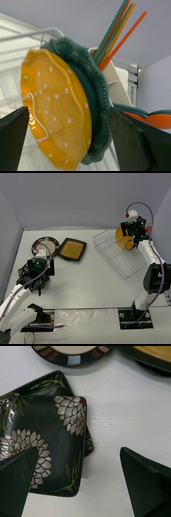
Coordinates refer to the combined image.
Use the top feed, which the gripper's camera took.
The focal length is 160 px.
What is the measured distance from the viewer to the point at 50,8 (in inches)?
13.63

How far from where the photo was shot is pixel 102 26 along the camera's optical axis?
0.382 m

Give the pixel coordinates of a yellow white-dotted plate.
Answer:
(57, 113)

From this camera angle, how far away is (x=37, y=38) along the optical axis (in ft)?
1.289

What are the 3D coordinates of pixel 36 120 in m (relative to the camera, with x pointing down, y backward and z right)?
(0.064, -0.286, -0.089)

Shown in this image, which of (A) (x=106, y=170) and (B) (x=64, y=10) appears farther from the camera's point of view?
(A) (x=106, y=170)

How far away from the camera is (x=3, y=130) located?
0.288 feet

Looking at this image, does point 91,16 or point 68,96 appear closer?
point 68,96

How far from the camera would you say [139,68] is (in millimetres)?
527

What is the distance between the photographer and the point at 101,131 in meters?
0.203

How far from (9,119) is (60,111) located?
130mm

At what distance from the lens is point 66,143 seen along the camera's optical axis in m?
0.239

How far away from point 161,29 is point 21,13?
321 mm

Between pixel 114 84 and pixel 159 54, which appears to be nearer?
pixel 114 84

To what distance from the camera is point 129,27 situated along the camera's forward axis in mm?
373

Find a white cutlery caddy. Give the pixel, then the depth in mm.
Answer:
[118,84], 287 mm

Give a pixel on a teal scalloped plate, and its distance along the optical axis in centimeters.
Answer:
[100,100], 19.8 centimeters

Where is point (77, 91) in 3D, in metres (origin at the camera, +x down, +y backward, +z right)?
(0.007, -0.187, -0.010)

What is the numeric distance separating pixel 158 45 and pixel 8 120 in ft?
1.357

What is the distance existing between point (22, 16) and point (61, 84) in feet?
0.864
